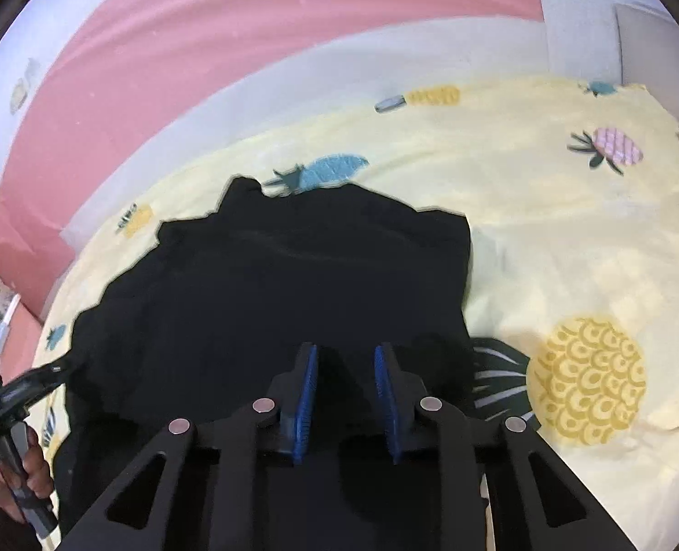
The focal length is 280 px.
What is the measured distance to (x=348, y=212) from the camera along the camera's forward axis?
0.267 m

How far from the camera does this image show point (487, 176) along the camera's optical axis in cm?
29.9

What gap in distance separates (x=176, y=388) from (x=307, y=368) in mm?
153

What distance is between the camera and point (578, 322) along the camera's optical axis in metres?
0.162

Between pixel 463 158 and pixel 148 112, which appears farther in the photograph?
pixel 148 112

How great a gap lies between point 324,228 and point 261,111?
1.508 feet

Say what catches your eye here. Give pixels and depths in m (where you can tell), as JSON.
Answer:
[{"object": "sheet", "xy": [575, 249], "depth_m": 0.201}, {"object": "garment", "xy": [278, 285], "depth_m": 0.209}, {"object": "pink wall", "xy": [209, 43]}]

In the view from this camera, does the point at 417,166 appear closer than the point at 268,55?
Yes

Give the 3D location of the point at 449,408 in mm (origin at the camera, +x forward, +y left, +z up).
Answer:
(71, -32, -38)

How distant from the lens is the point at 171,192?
0.572 meters

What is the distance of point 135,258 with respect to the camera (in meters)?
0.470

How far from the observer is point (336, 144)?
0.445 metres

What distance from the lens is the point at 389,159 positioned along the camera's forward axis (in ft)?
1.227

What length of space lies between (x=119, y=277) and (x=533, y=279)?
556 millimetres

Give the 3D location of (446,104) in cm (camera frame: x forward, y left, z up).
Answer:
(43.7, -20.1, 32.9)

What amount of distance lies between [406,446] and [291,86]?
2.087ft

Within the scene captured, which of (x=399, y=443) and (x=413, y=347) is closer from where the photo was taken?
(x=399, y=443)

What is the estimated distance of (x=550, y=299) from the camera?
0.184 meters
